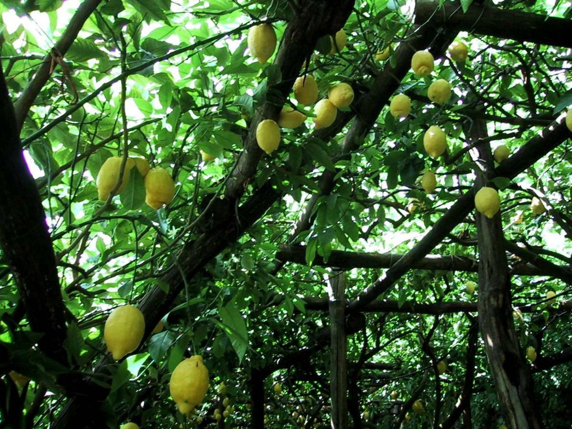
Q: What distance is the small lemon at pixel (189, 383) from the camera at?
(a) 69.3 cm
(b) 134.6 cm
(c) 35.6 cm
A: b
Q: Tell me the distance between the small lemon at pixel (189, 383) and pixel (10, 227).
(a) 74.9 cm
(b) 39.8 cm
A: b
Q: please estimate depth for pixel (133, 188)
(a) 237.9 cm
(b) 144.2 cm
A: b
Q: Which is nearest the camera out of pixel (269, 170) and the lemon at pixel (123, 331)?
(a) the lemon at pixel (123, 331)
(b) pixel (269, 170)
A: a
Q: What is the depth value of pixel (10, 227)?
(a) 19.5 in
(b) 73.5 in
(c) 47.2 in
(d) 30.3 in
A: c
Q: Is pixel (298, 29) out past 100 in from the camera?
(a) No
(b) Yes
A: a
